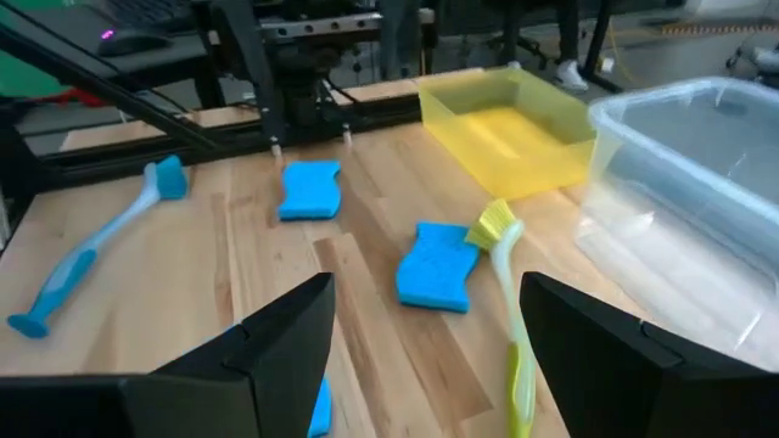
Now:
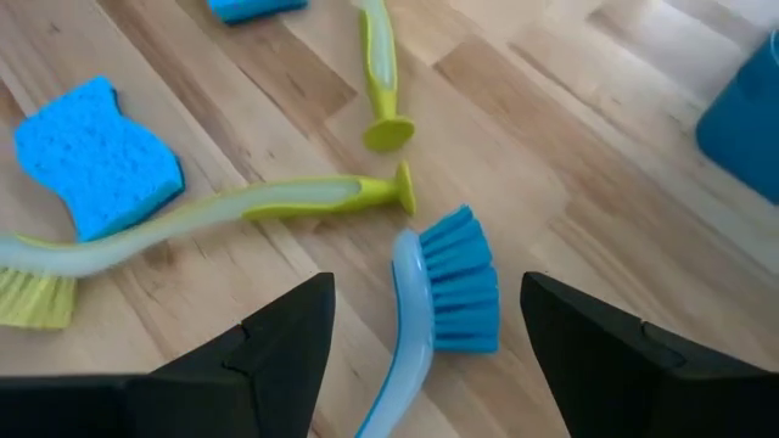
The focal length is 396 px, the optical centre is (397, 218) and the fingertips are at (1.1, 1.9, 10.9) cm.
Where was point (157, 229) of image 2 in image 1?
out of view
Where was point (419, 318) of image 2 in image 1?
out of view
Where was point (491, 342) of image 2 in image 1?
out of view
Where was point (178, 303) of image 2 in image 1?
out of view
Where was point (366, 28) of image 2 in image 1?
[516, 363]
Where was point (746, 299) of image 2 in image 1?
out of view
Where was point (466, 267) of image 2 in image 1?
out of view
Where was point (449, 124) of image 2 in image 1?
out of view
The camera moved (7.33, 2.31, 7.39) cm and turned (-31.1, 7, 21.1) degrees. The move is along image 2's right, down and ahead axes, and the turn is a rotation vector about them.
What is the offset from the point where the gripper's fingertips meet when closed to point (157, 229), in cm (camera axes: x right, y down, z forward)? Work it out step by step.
Same point in image 1: out of view, so can't triangulate
Depth ≈ 21.4 cm
Right of the camera = (x − centre x) × depth / focal length = (157 − 397) × 21.4 / 396 = -13.0 cm
Down from the camera = (y − centre y) × depth / focal length = (229 − 218) × 21.4 / 396 = 0.6 cm
From the fingertips = (right, down, depth) − fingertips = (-13.0, 0.6, 21.4) − (1.1, 1.9, 10.9) = (-14.1, -1.3, 10.5) cm
Between the fingers? no
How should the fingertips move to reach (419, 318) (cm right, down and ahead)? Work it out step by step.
Same point in image 1: out of view, so can't triangulate
Depth ≈ 17.4 cm
Right of the camera = (x − centre x) × depth / focal length = (419 − 397) × 17.4 / 396 = 1.0 cm
Down from the camera = (y − centre y) × depth / focal length = (318 − 218) × 17.4 / 396 = 4.4 cm
From the fingertips = (right, down, depth) − fingertips = (1.0, 4.4, 17.4) − (1.1, 1.9, 10.9) = (-0.1, 2.5, 6.5) cm
Between the fingers? no
